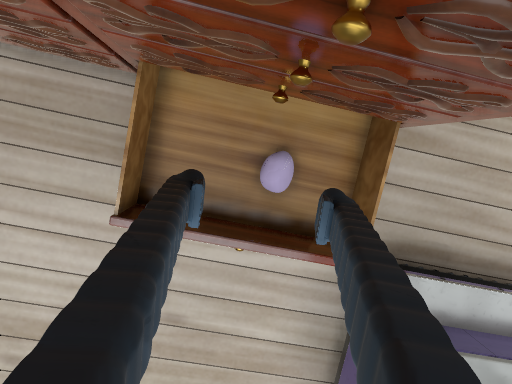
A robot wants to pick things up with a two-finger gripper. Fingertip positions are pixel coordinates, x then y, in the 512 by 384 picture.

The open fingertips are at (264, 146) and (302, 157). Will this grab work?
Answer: No

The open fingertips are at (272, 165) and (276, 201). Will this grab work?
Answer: No

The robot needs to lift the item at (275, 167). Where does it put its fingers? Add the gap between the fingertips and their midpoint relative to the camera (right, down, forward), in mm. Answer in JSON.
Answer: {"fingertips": [[257, 163], [295, 177]], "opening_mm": 89, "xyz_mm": [44, -45, 696]}

